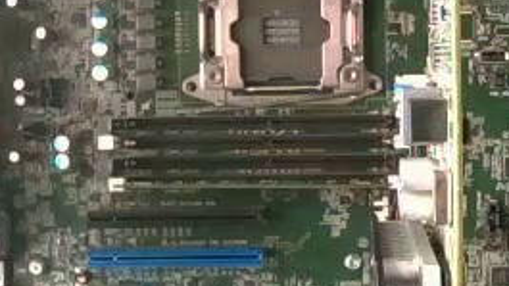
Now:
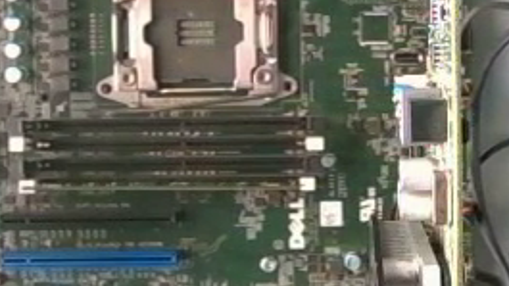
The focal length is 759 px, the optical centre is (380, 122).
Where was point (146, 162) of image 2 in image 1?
[232, 160]
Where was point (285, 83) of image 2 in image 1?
[370, 81]
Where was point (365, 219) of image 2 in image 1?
hidden
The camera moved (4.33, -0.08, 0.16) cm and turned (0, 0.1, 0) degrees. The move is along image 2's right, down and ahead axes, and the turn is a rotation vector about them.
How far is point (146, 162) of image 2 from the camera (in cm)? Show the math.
Match in image 1: (232, 160)
Lens distortion: small
Corrected for the turn = (232, 160) rotated by (0, -0.1, 0) degrees = (231, 160)
Shift in x = 231 − 146 = 85 px
Pixels from centre = 231 − 380 = -149 px
Depth = (focal length × move right − pixels from centre × move ahead) ÷ shift = (759 × 4.33 − (-149) × 0.16) ÷ 85 = (3286.47 − (-23.84)) ÷ 85 = 3310.31 ÷ 85 = 38.9 cm
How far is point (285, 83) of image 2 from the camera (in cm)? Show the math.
Match in image 1: (370, 81)
Lens distortion: small
Corrected for the turn = (370, 81) rotated by (0, -0.1, 0) degrees = (369, 81)
Shift in x = 369 − 285 = 84 px
Pixels from centre = 369 − 380 = -11 px
Depth = (focal length × move right − pixels from centre × move ahead) ÷ shift = (759 × 4.33 − (-11) × 0.16) ÷ 84 = (3286.47 − (-1.76)) ÷ 84 = 3288.23 ÷ 84 = 39.1 cm
